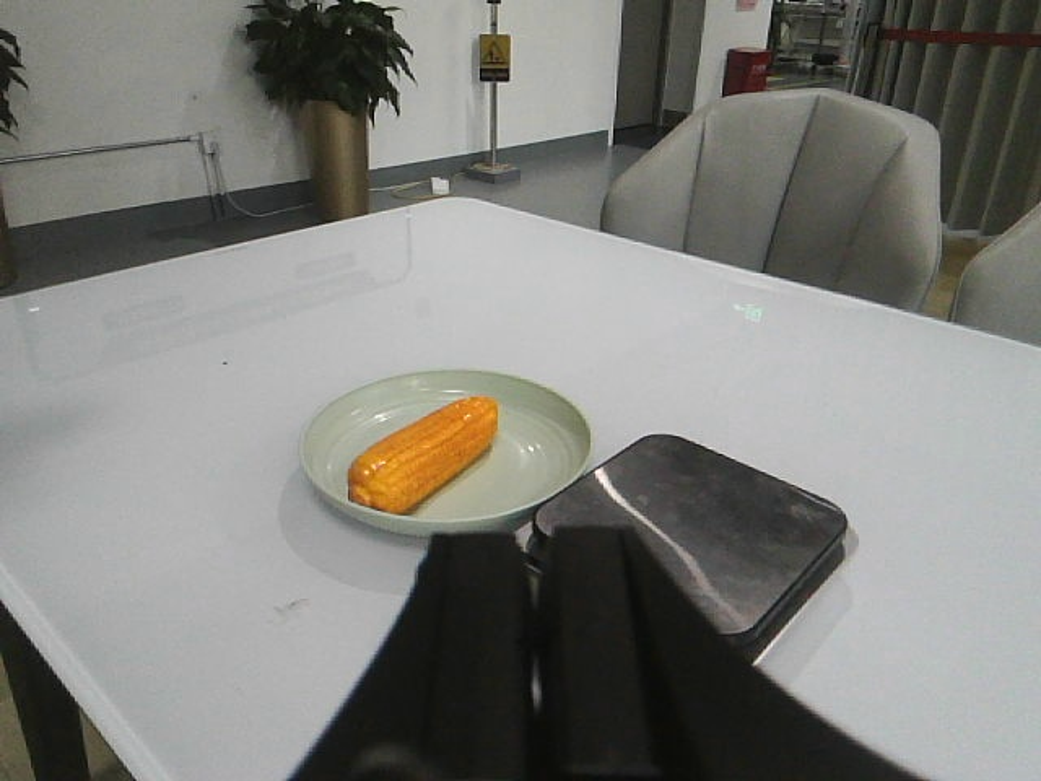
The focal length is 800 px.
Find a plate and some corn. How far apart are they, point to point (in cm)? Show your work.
Plate: pixel (540, 448), depth: about 56.8 cm
Corn: pixel (425, 454), depth: about 49.9 cm
Difference in the image plane: about 7.4 cm
Depth difference = 56.8 - 49.9 = 6.9 cm
Straight-line distance = sqrt(difference in the image plane^2 + depth difference^2) = sqrt(7.4^2 + 6.9^2) = 10.1 cm
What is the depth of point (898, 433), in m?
0.616
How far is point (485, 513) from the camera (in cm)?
49.9
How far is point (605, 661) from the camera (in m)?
0.085
